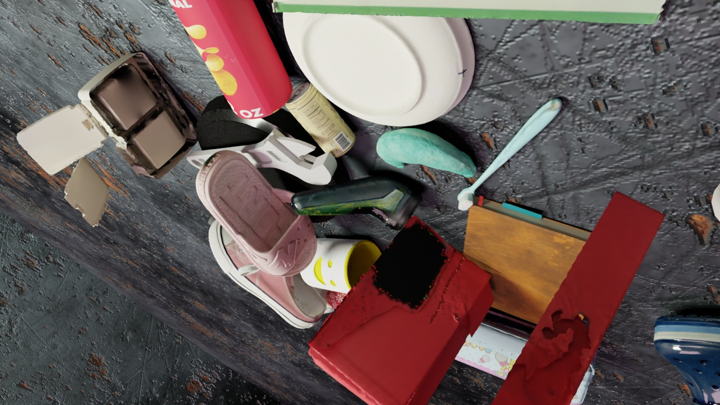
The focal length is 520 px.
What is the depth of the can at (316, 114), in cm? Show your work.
Edge pixels: (293, 88), (348, 151)
Physical span across the line of sight ≈ 8.9 cm
Apparent span = √((348 − 293)² + (151 − 88)²) = 84 px
Depth = focal length × physical span / apparent span = 520 × 8.9 / 84 = 55.1 cm
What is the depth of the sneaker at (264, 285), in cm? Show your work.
Edge pixels: (208, 239), (322, 316)
Physical span across the line of sight ≈ 22.2 cm
Apparent span = √((322 − 208)² + (316 − 239)²) = 138 px
Depth = focal length × physical span / apparent span = 520 × 22.2 / 138 = 83.7 cm
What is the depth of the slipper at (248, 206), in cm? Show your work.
Edge pixels: (202, 167), (307, 266)
Physical span across the line of sight ≈ 18.3 cm
Apparent span = √((307 − 202)² + (266 − 167)²) = 144 px
Depth = focal length × physical span / apparent span = 520 × 18.3 / 144 = 66.1 cm
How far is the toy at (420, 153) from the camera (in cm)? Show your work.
Edge pixels: (376, 147), (472, 160)
Physical span across the line of sight ≈ 9.9 cm
Apparent span = √((472 − 376)² + (160 − 147)²) = 97 px
Depth = focal length × physical span / apparent span = 520 × 9.9 / 97 = 53.1 cm
